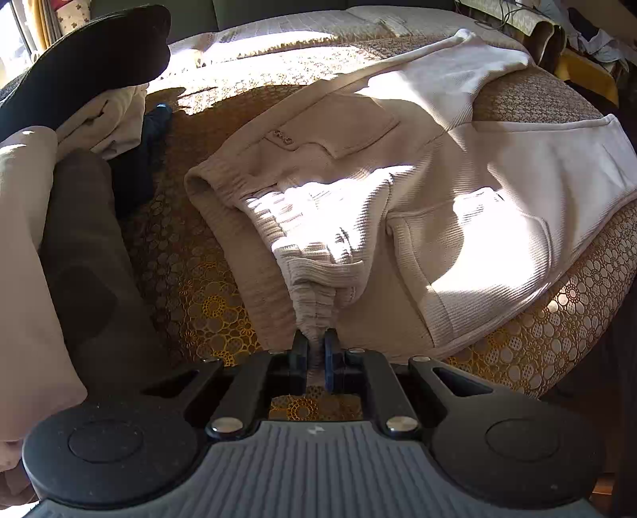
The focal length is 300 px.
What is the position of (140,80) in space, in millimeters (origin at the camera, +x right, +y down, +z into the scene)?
(-179, -191, 223)

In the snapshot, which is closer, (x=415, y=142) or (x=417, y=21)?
(x=415, y=142)

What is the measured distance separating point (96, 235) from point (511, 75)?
0.708 metres

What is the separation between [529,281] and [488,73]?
429 millimetres

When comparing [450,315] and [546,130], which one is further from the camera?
[546,130]

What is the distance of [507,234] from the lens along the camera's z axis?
215 millimetres

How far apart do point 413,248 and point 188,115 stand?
0.382 m

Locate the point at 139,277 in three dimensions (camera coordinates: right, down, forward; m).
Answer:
(-0.157, 0.011, 0.235)

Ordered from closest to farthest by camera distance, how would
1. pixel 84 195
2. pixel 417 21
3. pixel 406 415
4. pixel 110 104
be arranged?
1. pixel 406 415
2. pixel 84 195
3. pixel 110 104
4. pixel 417 21

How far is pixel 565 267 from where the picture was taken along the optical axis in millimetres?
196

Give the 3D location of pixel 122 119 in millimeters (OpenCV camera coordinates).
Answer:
(-212, -161, 249)

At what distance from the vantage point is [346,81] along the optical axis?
12.93 inches

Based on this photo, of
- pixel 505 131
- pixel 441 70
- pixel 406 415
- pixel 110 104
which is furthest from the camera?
pixel 441 70

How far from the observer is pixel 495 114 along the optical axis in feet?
1.075

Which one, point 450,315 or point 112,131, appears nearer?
point 450,315

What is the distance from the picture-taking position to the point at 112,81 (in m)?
0.197

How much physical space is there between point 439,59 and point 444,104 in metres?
0.217

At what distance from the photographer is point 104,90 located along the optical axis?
203 mm

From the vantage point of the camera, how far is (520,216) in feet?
0.726

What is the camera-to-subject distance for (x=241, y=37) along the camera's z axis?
787 millimetres

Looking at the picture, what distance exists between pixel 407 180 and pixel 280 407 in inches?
7.89

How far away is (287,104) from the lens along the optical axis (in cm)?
28.6

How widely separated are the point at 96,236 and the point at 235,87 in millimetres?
372
